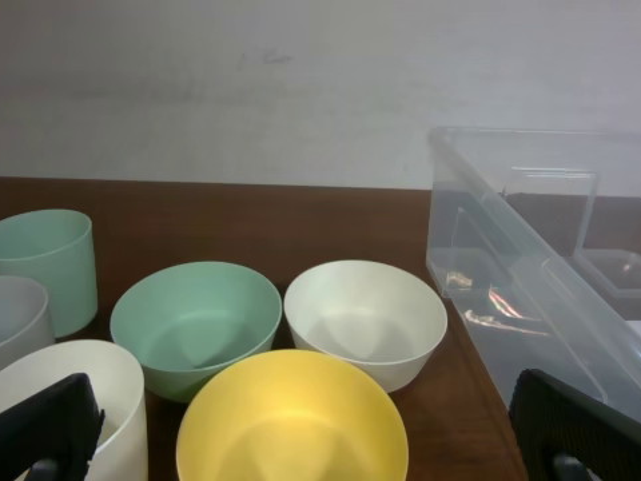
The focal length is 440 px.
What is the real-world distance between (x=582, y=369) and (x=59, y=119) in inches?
25.13

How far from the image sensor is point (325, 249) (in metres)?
0.484

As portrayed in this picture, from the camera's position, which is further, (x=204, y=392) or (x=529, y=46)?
(x=529, y=46)

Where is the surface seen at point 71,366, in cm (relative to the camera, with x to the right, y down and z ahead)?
(-12.9, 6.6, 22.0)

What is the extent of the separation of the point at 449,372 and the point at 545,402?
0.872 ft

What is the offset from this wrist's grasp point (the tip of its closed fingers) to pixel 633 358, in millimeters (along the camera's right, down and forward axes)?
(123, 11, 71)

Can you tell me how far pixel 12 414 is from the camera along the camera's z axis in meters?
0.071

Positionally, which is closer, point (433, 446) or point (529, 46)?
point (433, 446)

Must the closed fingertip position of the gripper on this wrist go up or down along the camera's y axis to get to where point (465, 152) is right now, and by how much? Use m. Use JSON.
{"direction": "up", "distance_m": 0.118}

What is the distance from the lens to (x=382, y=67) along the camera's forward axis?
1.804 ft

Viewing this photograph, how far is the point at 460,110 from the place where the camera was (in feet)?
1.899

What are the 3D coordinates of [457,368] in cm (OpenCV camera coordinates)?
(10.7, 10.0, 33.9)

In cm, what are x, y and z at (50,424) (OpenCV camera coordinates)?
(-4.9, 3.3, 7.7)

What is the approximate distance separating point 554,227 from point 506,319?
8.91 inches

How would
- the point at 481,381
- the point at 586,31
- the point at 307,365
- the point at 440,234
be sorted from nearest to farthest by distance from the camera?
the point at 307,365, the point at 481,381, the point at 440,234, the point at 586,31

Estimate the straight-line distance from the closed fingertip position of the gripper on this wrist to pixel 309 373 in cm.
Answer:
18.7

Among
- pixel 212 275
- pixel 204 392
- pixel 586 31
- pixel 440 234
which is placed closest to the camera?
pixel 204 392

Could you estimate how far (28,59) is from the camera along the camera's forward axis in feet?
1.742

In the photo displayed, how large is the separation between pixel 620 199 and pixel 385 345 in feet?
1.017

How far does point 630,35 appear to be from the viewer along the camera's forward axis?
21.16 inches

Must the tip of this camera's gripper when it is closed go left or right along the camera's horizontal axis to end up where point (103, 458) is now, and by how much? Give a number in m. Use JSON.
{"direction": "left", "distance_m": 0.086}

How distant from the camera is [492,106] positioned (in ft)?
1.893

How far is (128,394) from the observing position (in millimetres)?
213

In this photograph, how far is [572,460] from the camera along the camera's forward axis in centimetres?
8.2

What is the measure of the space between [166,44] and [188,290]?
1.111 feet

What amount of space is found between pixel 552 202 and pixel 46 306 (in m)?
0.459

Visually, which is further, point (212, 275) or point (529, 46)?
point (529, 46)
